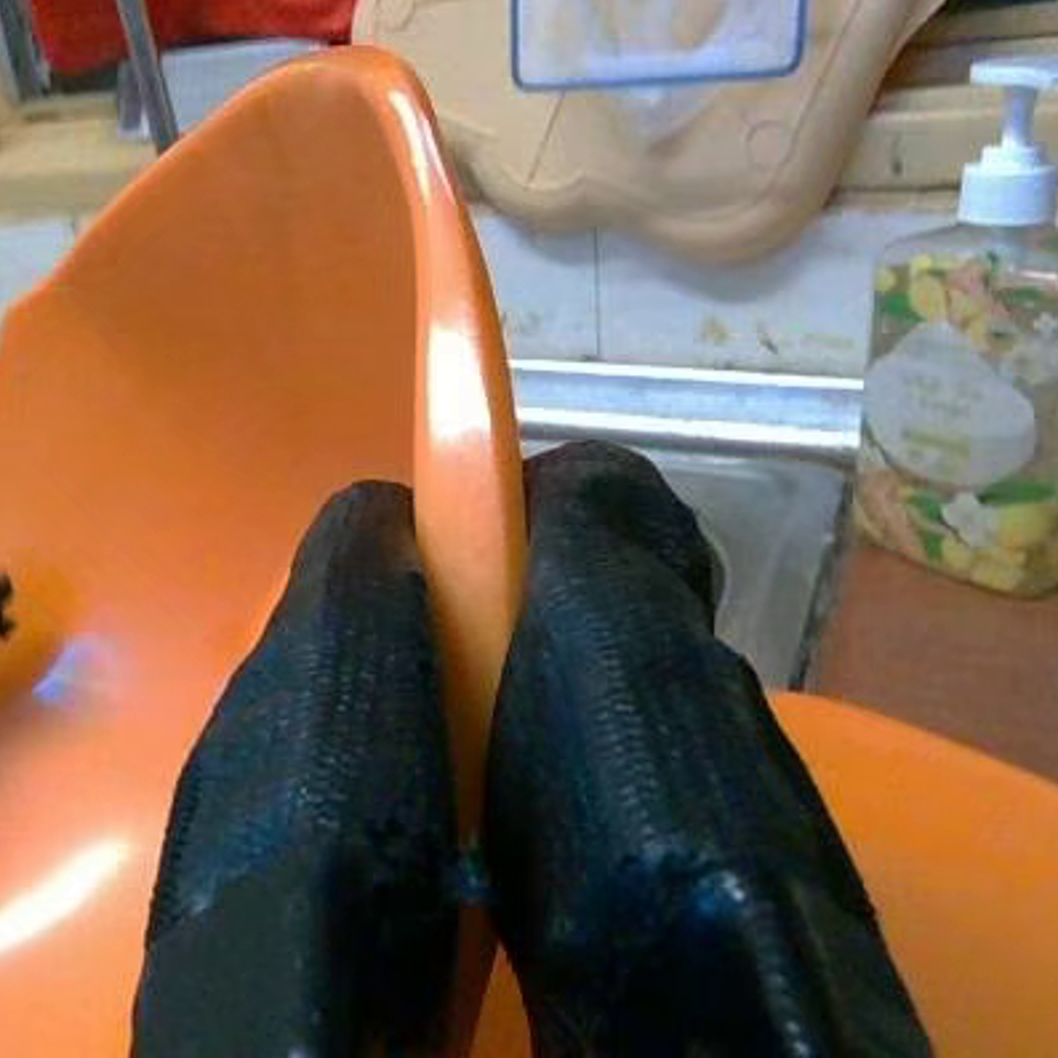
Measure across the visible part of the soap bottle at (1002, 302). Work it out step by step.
Actual size ~ 18.1 cm
Edge pixels: (959, 577), (1042, 59)
Size in pixels = sqrt((1042 - 959)**2 + (577 - 59)**2) = 525 px
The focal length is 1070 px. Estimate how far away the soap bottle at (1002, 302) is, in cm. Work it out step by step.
Depth = focal length * actual size / size in pixels = 1070 * 18.1 / 525 = 36.9 cm
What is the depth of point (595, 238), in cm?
56.0
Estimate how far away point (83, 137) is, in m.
0.768
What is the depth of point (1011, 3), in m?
0.478
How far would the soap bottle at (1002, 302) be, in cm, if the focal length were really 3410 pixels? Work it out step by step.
Depth = focal length * actual size / size in pixels = 3410 * 18.1 / 525 = 117.6 cm
